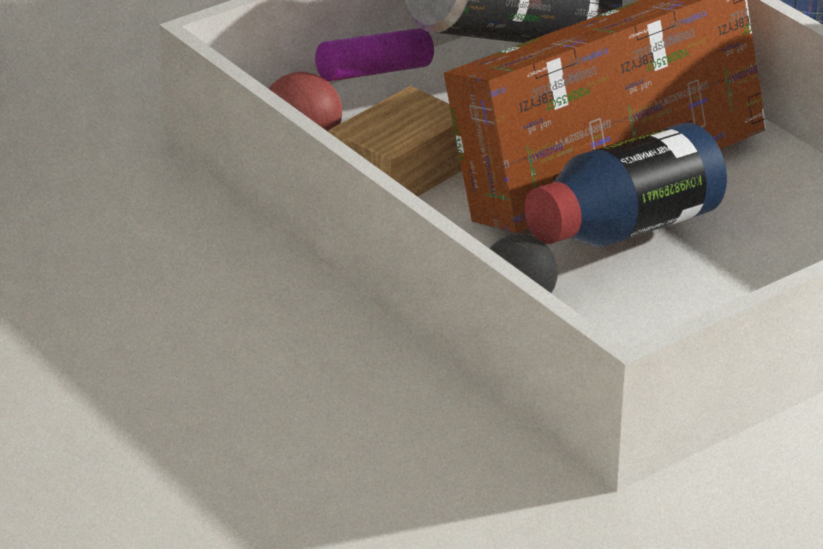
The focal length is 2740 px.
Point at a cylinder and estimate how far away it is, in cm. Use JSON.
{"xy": [374, 54], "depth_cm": 155.3}
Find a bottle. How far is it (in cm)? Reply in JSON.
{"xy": [630, 188], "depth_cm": 142.1}
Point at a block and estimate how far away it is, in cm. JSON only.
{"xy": [405, 139], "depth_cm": 150.2}
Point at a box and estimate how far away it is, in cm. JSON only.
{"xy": [599, 95], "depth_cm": 148.2}
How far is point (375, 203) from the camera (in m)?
1.40
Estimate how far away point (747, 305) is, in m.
1.31
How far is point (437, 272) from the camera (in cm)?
137.5
